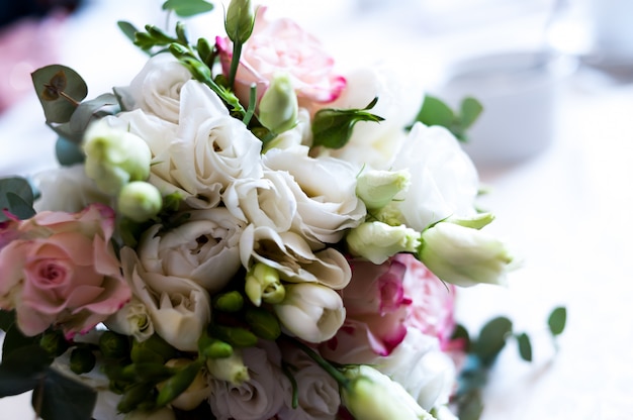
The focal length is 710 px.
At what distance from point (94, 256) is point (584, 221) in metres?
0.52

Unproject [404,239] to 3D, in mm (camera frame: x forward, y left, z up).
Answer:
(346, -43, -15)

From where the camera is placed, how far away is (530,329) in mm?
593

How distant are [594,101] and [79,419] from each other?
77 cm

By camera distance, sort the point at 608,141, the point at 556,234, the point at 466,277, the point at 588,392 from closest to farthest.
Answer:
the point at 466,277 → the point at 588,392 → the point at 556,234 → the point at 608,141

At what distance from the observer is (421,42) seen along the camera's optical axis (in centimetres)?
116

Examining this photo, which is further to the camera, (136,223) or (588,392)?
(588,392)

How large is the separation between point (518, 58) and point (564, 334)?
38 cm

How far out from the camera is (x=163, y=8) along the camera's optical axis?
46 centimetres

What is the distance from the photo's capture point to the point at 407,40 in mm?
1179

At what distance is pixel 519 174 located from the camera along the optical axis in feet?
2.60

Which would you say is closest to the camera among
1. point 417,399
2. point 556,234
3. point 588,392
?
point 417,399

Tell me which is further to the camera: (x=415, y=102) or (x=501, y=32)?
(x=501, y=32)

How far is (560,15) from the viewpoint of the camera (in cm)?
95

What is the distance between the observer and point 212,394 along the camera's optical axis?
0.37m

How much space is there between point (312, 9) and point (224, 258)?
108cm

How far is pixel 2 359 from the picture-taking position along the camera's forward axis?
14.4 inches

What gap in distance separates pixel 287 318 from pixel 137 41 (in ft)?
0.65

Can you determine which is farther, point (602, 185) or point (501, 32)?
point (501, 32)

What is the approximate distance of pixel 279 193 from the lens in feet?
1.17

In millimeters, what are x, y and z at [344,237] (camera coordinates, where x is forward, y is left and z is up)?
(389, -15, -15)

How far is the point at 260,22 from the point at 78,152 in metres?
0.17

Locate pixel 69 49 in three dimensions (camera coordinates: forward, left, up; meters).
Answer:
(1.33, 0.46, 0.30)
